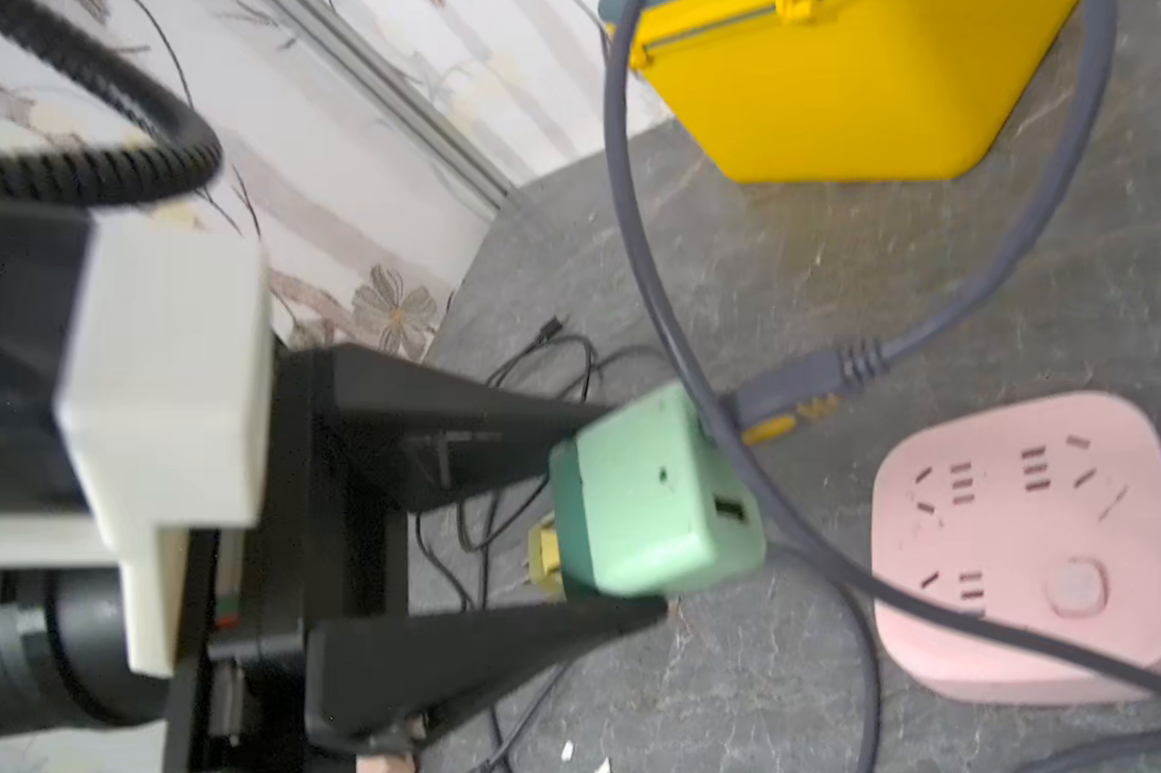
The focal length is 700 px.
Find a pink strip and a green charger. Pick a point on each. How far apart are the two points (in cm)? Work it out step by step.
Pink strip: at (1033, 536), depth: about 24.0 cm
Green charger: at (637, 507), depth: about 14.9 cm
Offset in the image plane: about 14.2 cm
Depth offset = 24.0 - 14.9 = 9.1 cm
Total distance = sqrt(offset in the image plane^2 + depth offset^2) = sqrt(14.2^2 + 9.1^2) = 16.9 cm
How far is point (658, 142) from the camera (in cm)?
64.7
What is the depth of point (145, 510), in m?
0.09
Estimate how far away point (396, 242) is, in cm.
85.2
